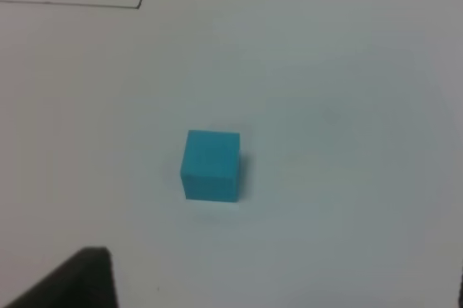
**the teal-blue cube near (211, 161), width
Answer in a sentence.**
To grasp the teal-blue cube near (211, 161), the gripper must open about 43 millimeters.

**Along the viewing direction, how far away is the teal-blue cube near (211, 161)? Answer in a sentence.**
The picture puts the teal-blue cube near (211, 161) at a depth of 376 millimeters.

